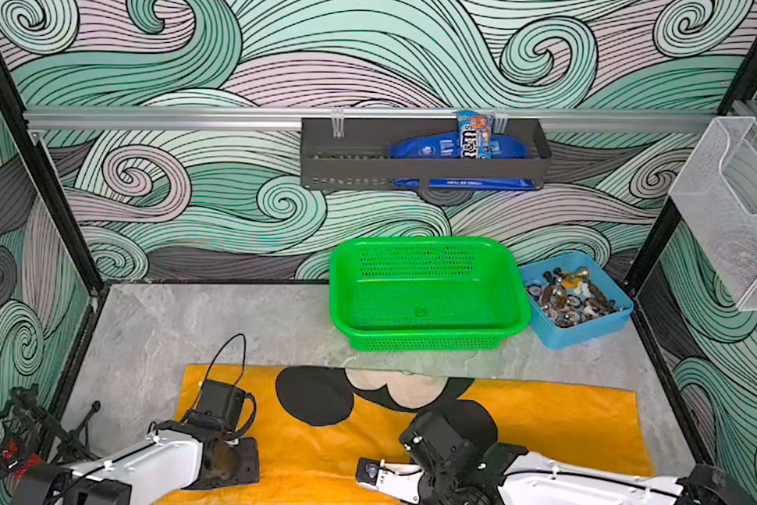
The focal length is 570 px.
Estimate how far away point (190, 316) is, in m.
1.185
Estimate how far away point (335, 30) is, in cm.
88.5
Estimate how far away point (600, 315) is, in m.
1.156
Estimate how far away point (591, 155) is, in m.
1.051
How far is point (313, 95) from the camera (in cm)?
97.2
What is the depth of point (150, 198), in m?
1.118
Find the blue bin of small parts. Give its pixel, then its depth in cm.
(573, 299), 119.9 cm
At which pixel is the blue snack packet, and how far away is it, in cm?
(475, 136), 91.5 cm
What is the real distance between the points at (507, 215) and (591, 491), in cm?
73.6
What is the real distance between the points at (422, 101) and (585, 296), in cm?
55.0
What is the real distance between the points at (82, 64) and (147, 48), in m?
0.116
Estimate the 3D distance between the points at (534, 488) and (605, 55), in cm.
72.1
